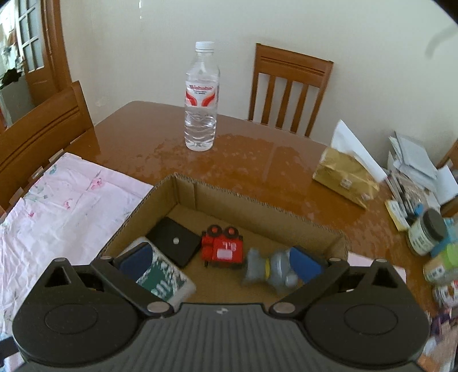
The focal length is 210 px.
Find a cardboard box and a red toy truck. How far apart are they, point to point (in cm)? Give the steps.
Cardboard box: at (196, 204), depth ≈ 30.7 cm
Red toy truck: at (221, 247), depth ≈ 24.8 cm
Gap in the image plane ≈ 6.1 cm
Depth gap = 30.7 - 24.8 = 5.9 cm
Total distance = sqrt(gap in the image plane^2 + depth gap^2) = sqrt(6.1^2 + 5.9^2) = 8.5 cm
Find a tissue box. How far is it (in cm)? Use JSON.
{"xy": [339, 171], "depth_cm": 34.8}
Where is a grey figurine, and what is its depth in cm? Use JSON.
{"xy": [274, 270], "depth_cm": 22.3}
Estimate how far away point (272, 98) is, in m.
0.995
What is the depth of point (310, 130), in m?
1.022
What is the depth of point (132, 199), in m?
0.336
